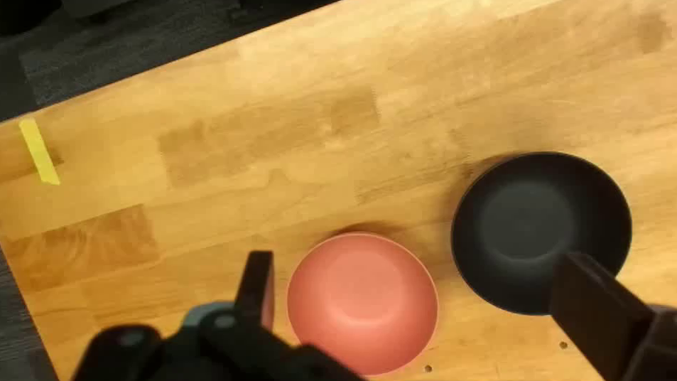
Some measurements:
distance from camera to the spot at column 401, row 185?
60.3cm.

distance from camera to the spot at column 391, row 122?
59.0cm.

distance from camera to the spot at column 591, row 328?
14.1cm.

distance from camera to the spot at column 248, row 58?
59.9cm.

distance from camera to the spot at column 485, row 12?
55.4cm.

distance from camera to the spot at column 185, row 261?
66.3cm.

